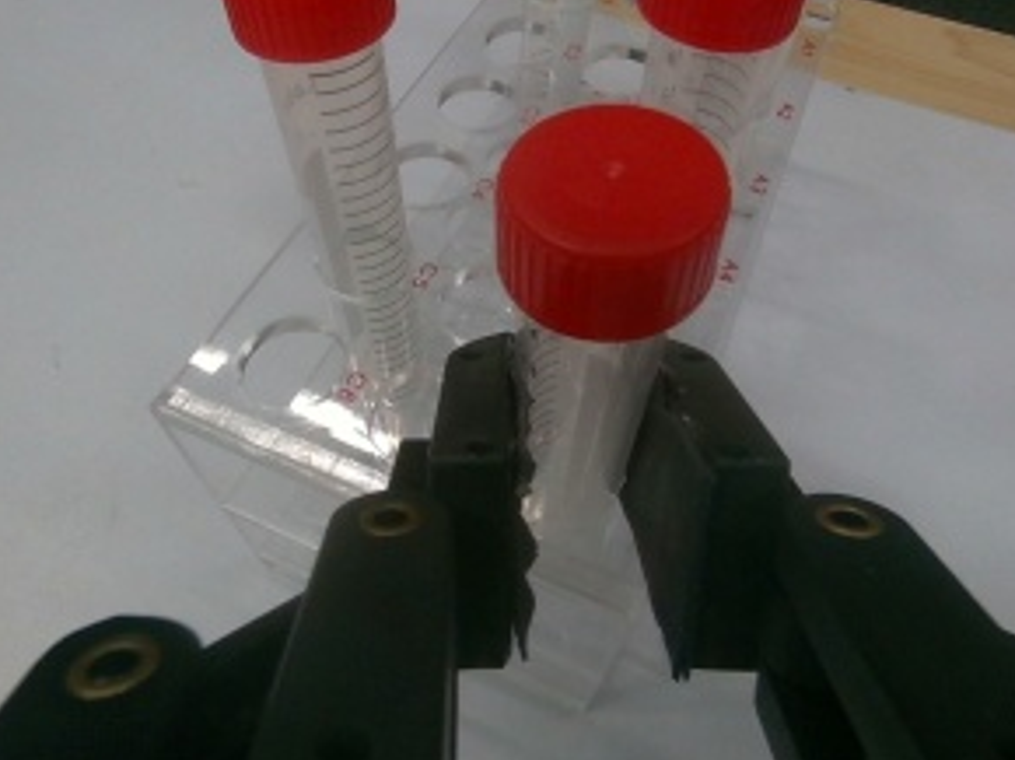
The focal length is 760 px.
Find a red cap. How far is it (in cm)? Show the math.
Pixel: (610, 190)
Endpoints: (614, 106), (614, 341)
Size in pixels = 341 − 106 = 235 px
Physical size ≈ 1.8 cm
Depth = focal length × physical size ÷ size in pixels = 760 × 1.8 ÷ 235 = 5.8 cm
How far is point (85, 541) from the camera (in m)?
0.179
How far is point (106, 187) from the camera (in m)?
0.244
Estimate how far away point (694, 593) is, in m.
0.077
